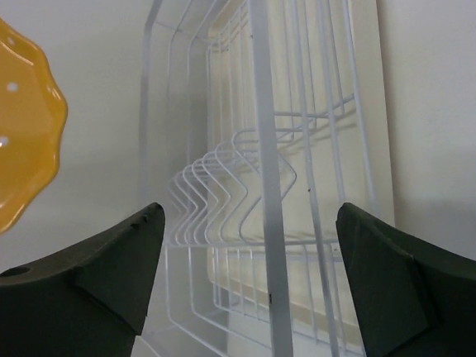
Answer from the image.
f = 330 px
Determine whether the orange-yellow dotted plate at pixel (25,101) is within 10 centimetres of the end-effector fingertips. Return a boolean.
false
